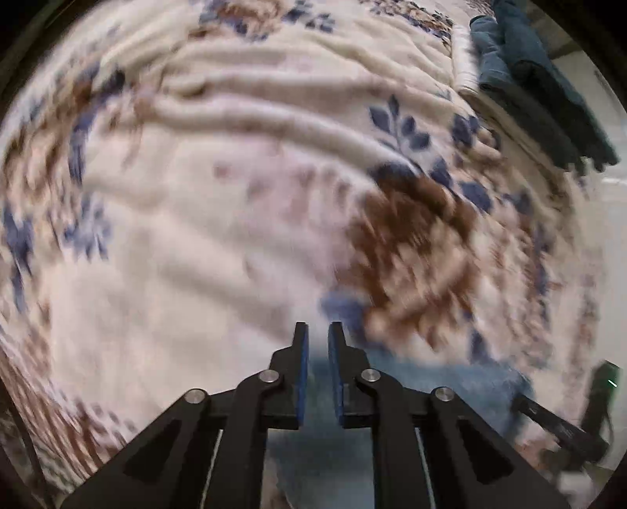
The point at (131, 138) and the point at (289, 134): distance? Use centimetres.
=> about 16.4 centimetres
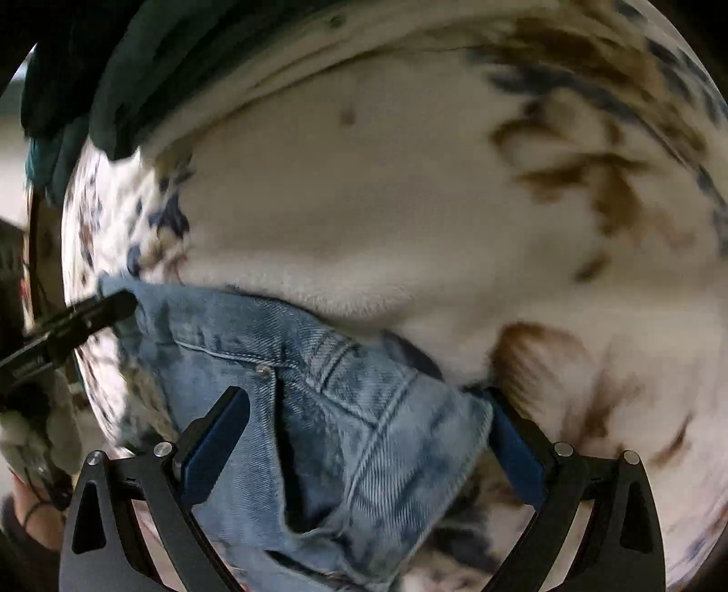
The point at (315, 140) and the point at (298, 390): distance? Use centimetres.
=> about 9.5 centimetres
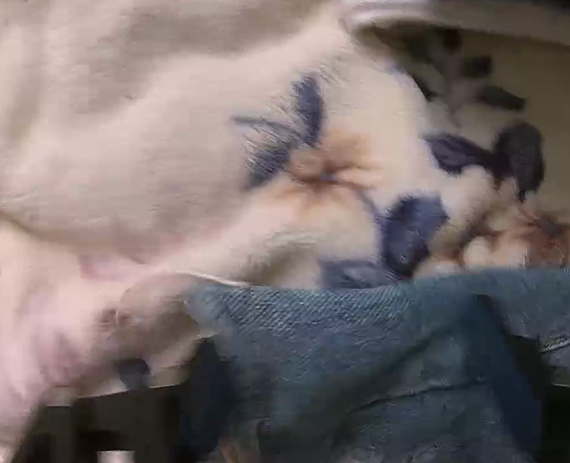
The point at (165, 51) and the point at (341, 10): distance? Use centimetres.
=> about 8.8 centimetres
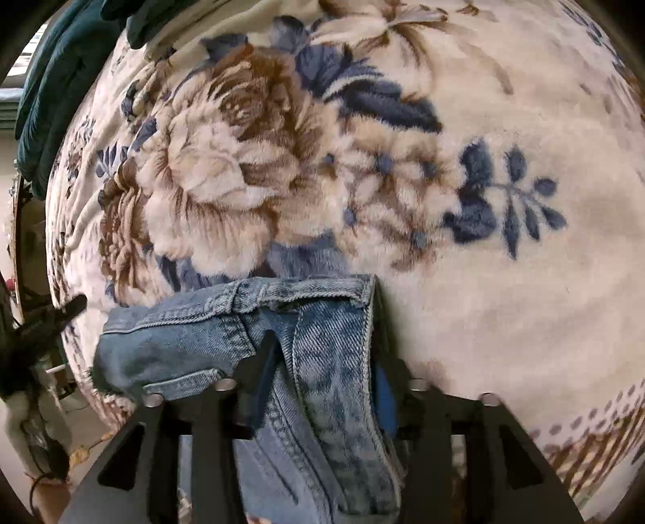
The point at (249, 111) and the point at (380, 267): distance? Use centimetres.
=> about 13.2 centimetres
